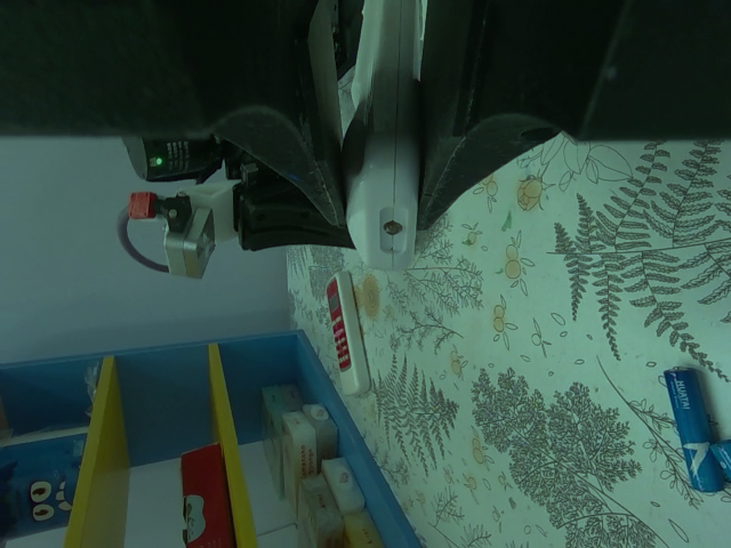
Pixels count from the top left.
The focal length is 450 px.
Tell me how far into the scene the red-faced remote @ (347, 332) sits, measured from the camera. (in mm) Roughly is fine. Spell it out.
Four hundred seventy-five millimetres.
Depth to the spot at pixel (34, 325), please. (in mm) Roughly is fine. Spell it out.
Six hundred eighty-five millimetres.
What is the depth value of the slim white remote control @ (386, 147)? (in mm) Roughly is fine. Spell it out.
One hundred eleven millimetres.
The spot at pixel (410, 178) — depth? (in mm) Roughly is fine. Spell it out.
One hundred twelve millimetres.
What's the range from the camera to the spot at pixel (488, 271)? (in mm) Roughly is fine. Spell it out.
Two hundred seventy-eight millimetres.
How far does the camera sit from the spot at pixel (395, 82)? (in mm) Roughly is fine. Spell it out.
One hundred twenty-two millimetres.
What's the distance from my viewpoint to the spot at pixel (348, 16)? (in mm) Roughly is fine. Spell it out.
Four hundred forty-seven millimetres.
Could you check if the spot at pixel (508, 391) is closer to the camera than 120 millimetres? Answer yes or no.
No.
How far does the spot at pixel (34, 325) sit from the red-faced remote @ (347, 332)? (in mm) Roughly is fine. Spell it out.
Five hundred forty millimetres.
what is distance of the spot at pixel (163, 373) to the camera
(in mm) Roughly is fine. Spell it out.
Six hundred thirty-five millimetres.
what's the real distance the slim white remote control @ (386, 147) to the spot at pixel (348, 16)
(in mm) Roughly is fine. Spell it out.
Four hundred six millimetres.
